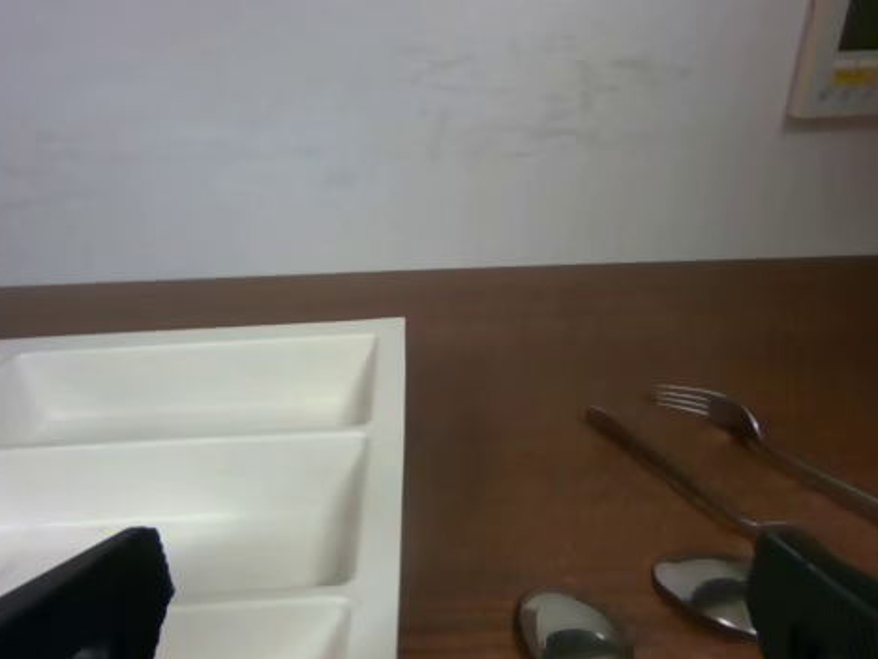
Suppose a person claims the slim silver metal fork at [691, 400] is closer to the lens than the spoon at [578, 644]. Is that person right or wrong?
Wrong.
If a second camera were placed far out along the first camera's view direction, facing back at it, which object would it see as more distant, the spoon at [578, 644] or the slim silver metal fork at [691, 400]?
The spoon.
